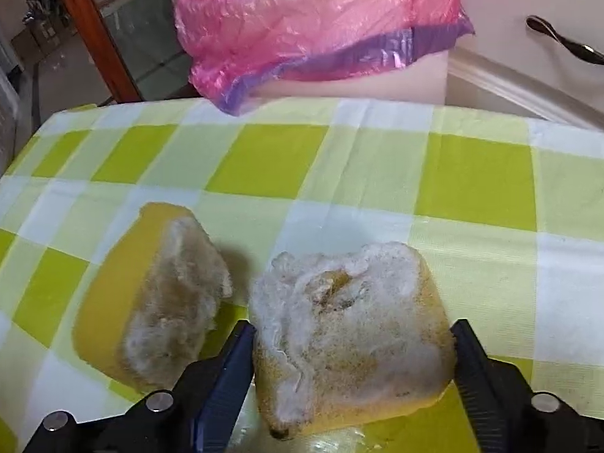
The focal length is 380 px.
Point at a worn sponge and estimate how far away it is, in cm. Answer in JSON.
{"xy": [355, 340], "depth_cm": 10.8}
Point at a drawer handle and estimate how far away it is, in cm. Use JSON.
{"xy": [535, 22], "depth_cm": 28.0}
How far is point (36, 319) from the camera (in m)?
0.161
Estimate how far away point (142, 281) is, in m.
0.106
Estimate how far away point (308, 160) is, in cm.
19.6
